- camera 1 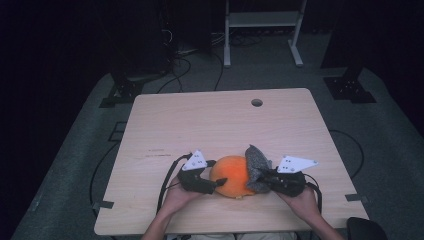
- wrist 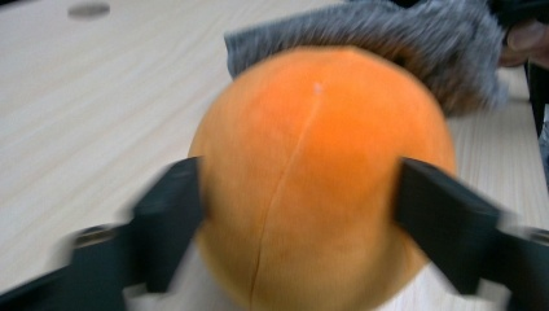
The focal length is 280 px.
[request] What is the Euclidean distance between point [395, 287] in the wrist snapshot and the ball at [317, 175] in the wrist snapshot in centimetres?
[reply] 5.1 centimeters.
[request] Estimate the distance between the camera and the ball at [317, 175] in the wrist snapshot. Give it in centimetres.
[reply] 8.3 centimeters.
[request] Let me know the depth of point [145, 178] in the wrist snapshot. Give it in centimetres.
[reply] 19.3 centimeters.
